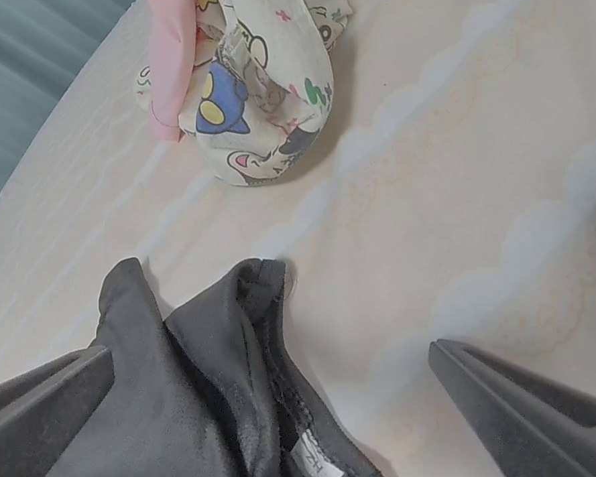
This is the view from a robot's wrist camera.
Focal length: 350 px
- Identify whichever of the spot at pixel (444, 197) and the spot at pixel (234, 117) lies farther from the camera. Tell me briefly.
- Looks like the spot at pixel (234, 117).
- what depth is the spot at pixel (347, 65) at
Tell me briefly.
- 16.9cm or so.
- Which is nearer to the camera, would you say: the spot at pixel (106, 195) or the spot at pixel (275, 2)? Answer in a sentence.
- It looks like the spot at pixel (275, 2) is nearer.
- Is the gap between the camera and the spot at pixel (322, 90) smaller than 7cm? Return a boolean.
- False
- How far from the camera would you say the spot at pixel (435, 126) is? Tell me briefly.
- About 12.9cm from the camera.
